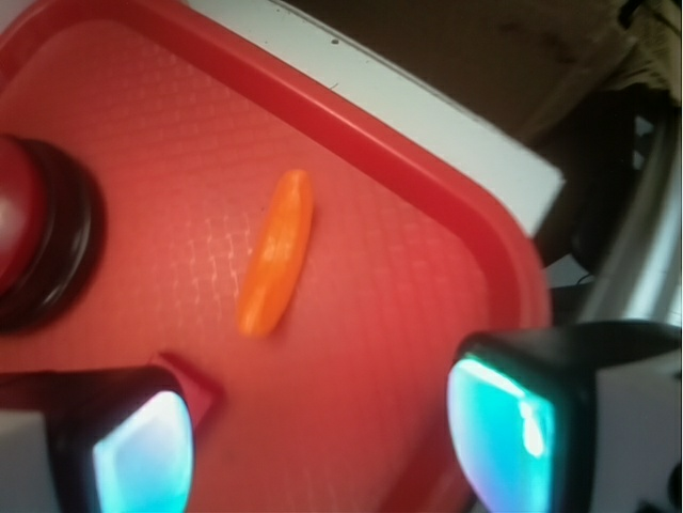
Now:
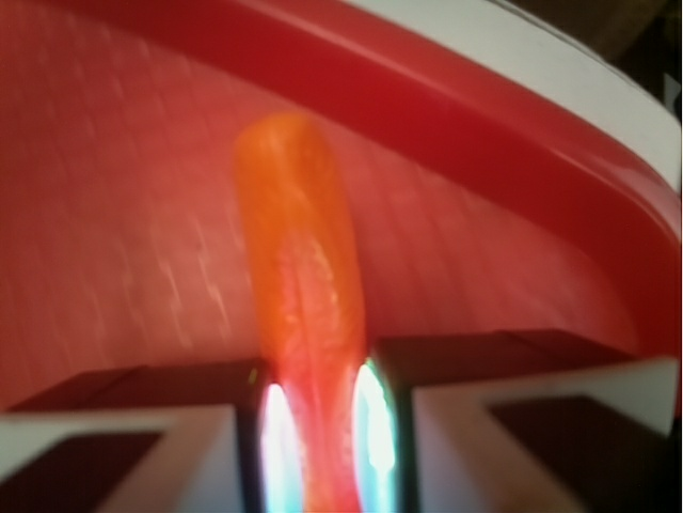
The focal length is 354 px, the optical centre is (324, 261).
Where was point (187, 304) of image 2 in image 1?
[252, 233]
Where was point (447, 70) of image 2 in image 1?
[392, 137]
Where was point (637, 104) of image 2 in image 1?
[521, 160]
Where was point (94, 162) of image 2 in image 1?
[214, 158]
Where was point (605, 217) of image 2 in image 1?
[469, 218]
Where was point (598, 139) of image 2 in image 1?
[464, 177]
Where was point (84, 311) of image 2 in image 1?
[201, 230]
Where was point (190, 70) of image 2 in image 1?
[268, 118]
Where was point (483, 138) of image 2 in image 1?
[407, 171]
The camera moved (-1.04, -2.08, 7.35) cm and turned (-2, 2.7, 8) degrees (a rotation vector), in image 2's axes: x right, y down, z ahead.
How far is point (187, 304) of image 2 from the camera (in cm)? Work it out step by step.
Match in image 1: (252, 233)
Lens distortion: small
Corrected for the turn = (252, 233) rotated by (2, -2.7, -8) degrees = (230, 232)
Disparity in y = 232 - 304 = -72 px
Pixels from centre = 232 - 261 = -29 px
Depth = (focal length * move down - pixels from centre * move ahead) / disparity = (354 * (-2.08) - (-29) * 7.35) / (-72) = (-736.32 - (-213.15)) / (-72) = -523.17 / (-72) = 7.3 cm
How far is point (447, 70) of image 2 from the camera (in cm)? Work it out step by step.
Match in image 1: (392, 137)
Lens distortion: too large to triangulate
Depth by eye ~ 6.5 cm
